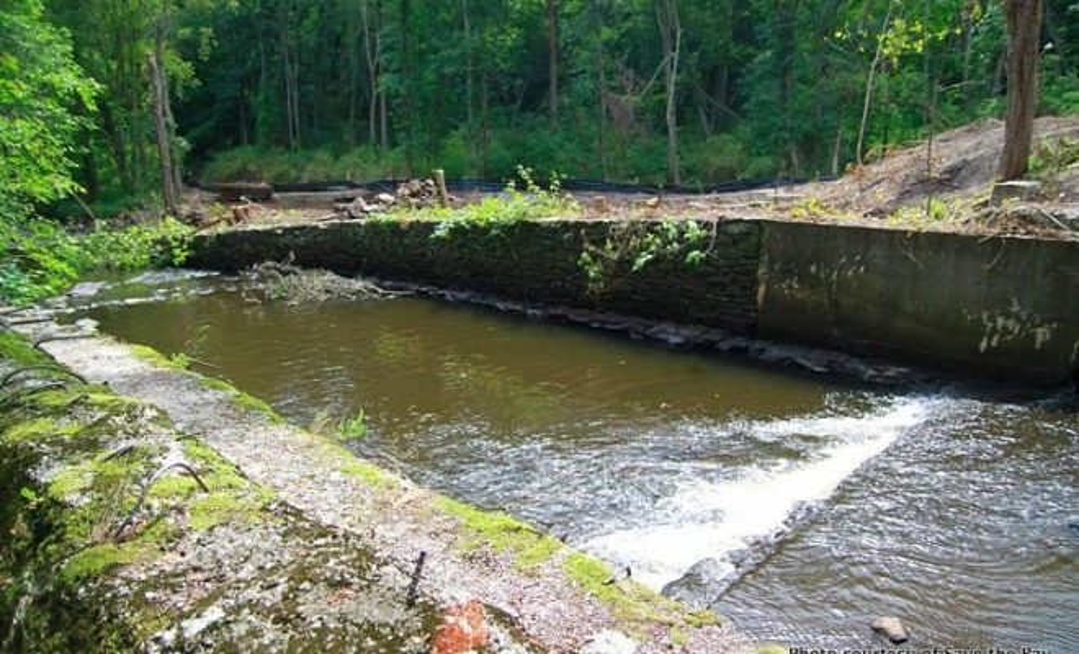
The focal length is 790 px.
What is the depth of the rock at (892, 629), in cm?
374.8
